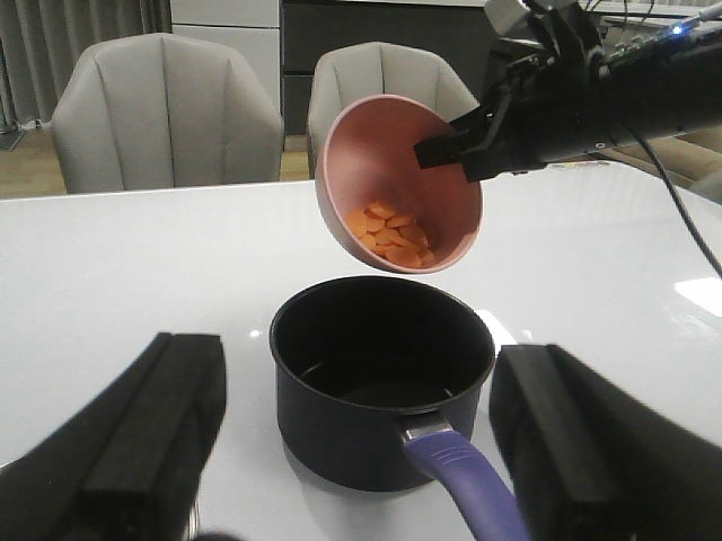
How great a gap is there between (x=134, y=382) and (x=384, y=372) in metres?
0.410

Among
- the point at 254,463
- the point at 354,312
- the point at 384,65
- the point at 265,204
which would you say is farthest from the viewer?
the point at 384,65

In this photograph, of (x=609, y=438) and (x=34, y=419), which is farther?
(x=34, y=419)

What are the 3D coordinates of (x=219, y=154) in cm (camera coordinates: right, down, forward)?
(-32.7, -21.4, 128.4)

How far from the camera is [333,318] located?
19.26 inches

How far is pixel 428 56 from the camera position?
1.431m

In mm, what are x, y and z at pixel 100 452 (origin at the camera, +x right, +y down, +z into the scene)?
(-38, 30, 82)

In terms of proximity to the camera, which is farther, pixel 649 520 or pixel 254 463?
pixel 254 463

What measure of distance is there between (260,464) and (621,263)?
1.813 feet

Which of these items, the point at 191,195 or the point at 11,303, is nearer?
the point at 11,303

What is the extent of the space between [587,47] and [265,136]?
38.40 inches

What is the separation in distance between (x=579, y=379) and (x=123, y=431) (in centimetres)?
7.8

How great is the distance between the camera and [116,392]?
0.097 metres

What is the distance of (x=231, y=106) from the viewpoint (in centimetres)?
125.5

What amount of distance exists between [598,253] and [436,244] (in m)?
0.441

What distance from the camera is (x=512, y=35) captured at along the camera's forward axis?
1.124 ft

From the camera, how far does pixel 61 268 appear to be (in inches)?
25.30

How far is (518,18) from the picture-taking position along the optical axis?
1.054 feet

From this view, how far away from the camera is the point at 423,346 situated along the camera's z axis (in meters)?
0.485

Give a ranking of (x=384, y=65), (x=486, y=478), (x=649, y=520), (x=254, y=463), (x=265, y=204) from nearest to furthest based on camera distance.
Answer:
(x=649, y=520) < (x=486, y=478) < (x=254, y=463) < (x=265, y=204) < (x=384, y=65)

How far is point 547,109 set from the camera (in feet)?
1.168

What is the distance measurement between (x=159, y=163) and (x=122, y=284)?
70.9 centimetres

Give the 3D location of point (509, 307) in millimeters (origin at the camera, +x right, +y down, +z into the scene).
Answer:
(167, 67, 628)
